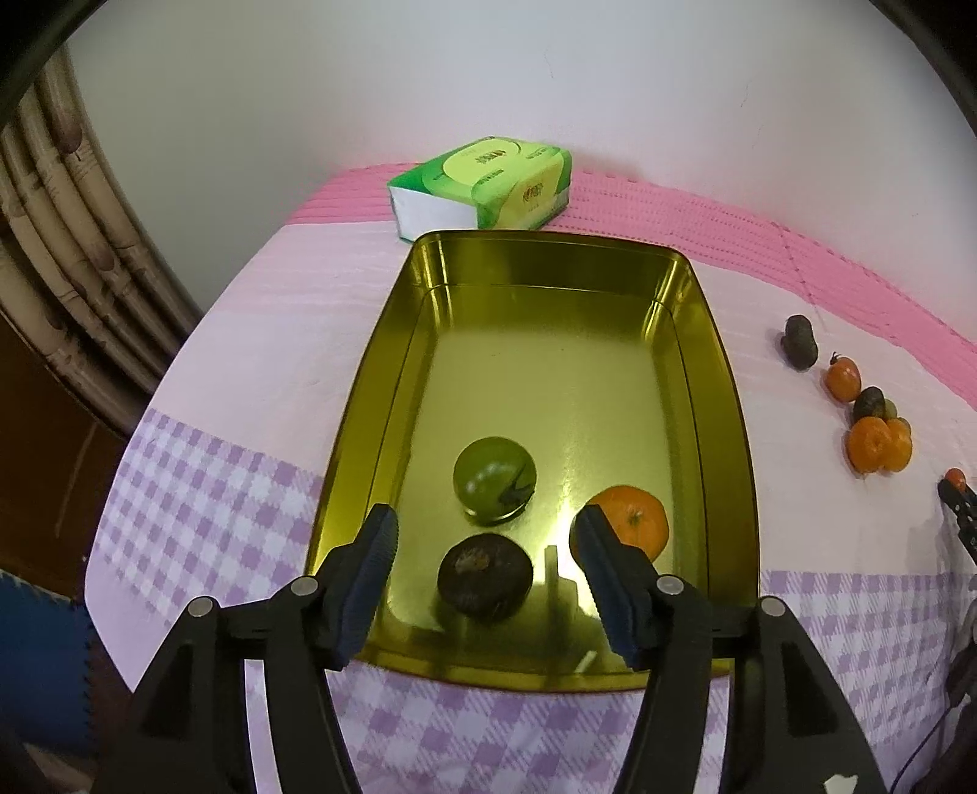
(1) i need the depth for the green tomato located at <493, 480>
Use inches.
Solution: 6.1 inches
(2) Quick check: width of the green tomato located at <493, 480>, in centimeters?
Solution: 3.7 centimeters
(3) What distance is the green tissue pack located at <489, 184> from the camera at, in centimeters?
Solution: 23.1 centimeters
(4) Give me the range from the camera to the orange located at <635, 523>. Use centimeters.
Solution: 14.1 centimeters
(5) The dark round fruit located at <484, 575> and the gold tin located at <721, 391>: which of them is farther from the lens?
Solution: The gold tin
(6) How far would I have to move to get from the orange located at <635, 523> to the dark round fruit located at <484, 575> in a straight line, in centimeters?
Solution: 6.4 centimeters
